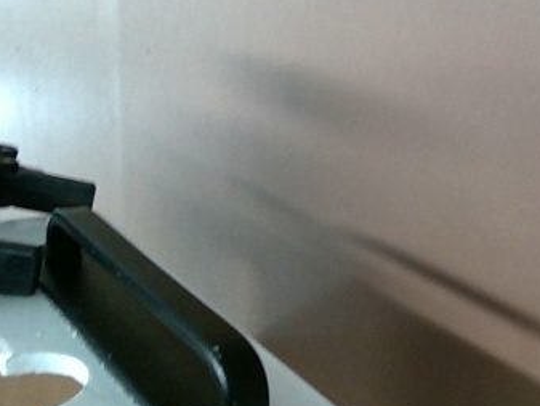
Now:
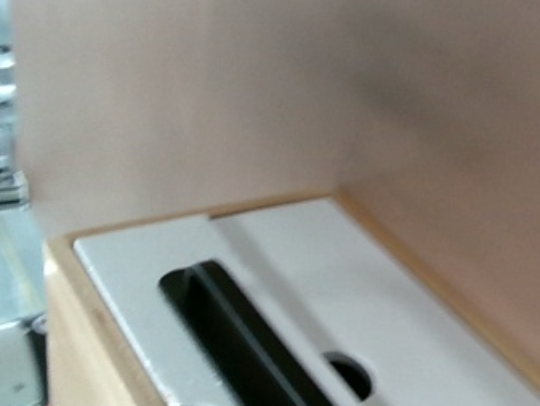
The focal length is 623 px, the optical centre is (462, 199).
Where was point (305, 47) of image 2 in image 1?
[201, 208]
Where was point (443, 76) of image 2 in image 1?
[315, 214]
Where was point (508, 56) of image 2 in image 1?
[364, 185]
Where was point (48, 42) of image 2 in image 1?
out of view
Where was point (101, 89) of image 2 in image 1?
hidden
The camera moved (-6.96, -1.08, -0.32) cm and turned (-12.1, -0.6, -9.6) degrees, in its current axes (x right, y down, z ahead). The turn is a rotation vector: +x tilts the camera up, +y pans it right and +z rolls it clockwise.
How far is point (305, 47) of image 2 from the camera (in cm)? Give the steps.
Same point in image 1: (201, 208)
Lens distortion: small
Without the rotation = (201, 208) rotated by (12.1, 0.6, 9.6) degrees = (215, 31)
Shift in x = 215 - 305 = -90 px
Pixels from centre = 215 - 462 = -247 px
Depth = (focal length * move right - pixels from centre * move ahead) / shift = (623 * (-6.96) - (-247) * (-0.32)) / (-90) = (-4336.08 - 79.04) / (-90) = -4415.12 / (-90) = 49.1 cm
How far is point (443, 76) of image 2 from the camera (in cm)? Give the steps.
Same point in image 1: (315, 214)
Lens distortion: small
Without the rotation = (315, 214) rotated by (12.1, 0.6, 9.6) degrees = (329, 57)
Shift in x = 329 - 443 = -114 px
Pixels from centre = 329 - 462 = -133 px
Depth = (focal length * move right - pixels from centre * move ahead) / shift = (623 * (-6.96) - (-133) * (-0.32)) / (-114) = (-4336.08 - 42.56) / (-114) = -4378.64 / (-114) = 38.4 cm
